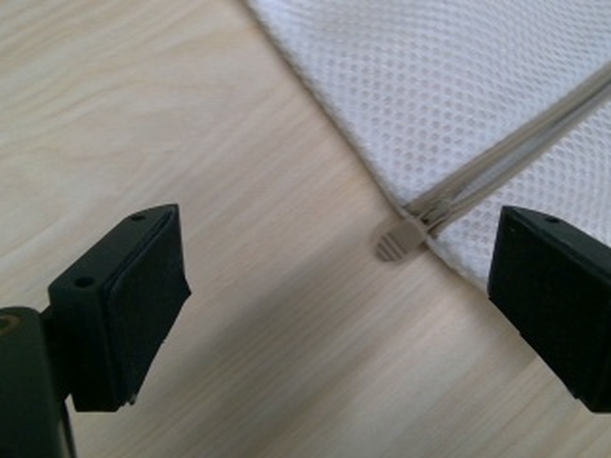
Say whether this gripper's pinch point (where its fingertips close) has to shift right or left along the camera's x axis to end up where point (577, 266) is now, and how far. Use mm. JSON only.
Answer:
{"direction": "right", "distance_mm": 38}

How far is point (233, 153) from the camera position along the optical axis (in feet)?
0.471

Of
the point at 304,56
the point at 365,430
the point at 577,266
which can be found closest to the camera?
the point at 577,266

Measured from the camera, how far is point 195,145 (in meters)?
0.142

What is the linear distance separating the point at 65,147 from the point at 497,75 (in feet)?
0.528

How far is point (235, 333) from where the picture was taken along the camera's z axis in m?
0.133

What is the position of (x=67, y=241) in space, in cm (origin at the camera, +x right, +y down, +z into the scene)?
(-7.6, 0.4, 13.1)

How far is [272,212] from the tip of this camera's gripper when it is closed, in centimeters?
3.9

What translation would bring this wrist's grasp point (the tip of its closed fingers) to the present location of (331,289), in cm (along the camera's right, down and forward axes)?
(-0.3, 1.4, 2.7)

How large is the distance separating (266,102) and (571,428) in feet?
0.512

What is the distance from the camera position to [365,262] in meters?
0.142

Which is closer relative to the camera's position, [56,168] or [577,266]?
[577,266]

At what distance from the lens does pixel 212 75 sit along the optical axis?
148mm

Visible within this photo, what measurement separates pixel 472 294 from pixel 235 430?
9.1 centimetres

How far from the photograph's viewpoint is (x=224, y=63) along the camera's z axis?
0.488 ft

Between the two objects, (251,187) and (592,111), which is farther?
(592,111)

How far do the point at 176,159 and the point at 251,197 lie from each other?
2.8 centimetres

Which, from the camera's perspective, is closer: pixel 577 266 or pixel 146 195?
pixel 577 266

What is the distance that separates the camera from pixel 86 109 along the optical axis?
5.50 inches

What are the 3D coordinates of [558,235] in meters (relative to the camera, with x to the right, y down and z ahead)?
(0.051, 0.001, 0.082)

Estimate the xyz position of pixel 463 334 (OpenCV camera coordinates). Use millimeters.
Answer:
(54, 37, 142)

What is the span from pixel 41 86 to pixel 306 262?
0.108 metres

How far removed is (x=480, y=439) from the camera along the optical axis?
136 millimetres

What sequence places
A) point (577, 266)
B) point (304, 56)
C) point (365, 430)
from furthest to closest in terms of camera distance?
point (304, 56) → point (365, 430) → point (577, 266)

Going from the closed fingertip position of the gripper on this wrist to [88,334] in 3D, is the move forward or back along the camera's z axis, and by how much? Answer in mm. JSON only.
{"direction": "back", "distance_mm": 44}

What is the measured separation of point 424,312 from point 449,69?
9.4 cm

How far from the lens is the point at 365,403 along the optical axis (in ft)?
0.439
